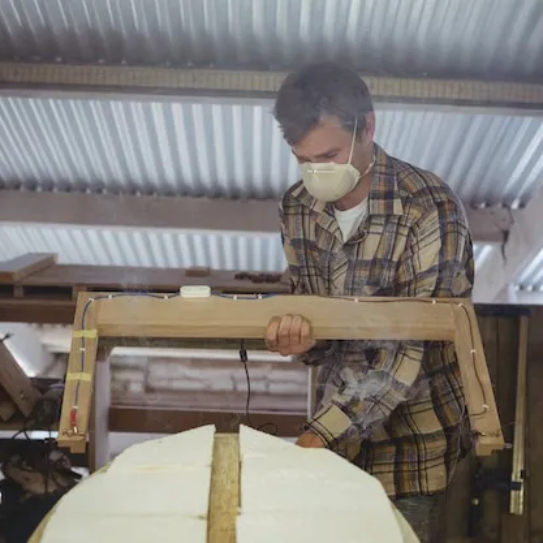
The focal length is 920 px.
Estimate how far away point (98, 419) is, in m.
2.646
